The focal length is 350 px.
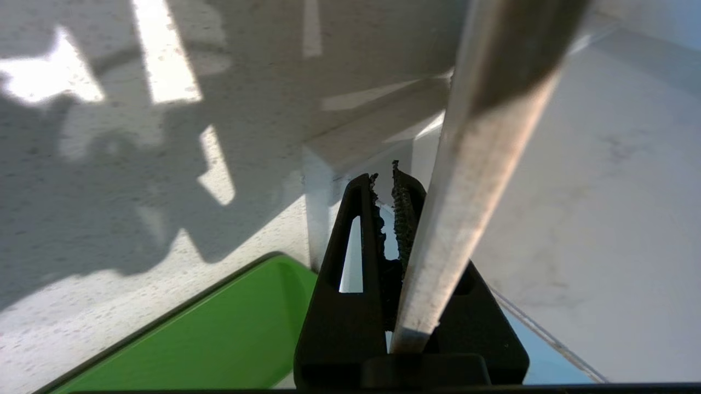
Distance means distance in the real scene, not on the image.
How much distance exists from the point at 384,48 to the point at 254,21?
120 mm

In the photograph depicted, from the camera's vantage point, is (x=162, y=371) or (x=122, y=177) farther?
(x=162, y=371)

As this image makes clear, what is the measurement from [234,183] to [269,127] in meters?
0.054

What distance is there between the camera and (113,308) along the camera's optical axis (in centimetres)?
26.4

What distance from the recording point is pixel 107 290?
9.93 inches

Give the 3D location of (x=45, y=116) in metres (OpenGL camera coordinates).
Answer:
(-0.151, 0.041, -0.173)

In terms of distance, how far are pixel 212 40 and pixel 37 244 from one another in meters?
0.156

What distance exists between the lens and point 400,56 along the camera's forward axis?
310 mm

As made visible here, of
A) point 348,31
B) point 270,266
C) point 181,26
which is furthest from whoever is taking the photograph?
point 270,266

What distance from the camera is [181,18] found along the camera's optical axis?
0.187 m

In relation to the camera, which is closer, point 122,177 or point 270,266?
point 122,177

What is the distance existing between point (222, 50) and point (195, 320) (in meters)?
0.228

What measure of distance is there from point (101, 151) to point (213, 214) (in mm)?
98

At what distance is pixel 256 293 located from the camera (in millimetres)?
353

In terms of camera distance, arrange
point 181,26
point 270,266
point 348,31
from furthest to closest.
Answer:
point 270,266
point 348,31
point 181,26

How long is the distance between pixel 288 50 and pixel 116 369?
0.272 meters

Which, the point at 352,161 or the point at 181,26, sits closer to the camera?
the point at 181,26

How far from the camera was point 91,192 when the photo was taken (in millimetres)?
208

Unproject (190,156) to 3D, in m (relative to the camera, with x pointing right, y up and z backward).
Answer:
(-0.110, 0.029, -0.241)

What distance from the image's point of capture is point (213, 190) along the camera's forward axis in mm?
270

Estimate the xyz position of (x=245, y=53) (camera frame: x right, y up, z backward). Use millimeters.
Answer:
(-66, 91, -220)

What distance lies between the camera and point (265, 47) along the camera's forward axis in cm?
22.5

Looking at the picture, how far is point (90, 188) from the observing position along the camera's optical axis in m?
0.207
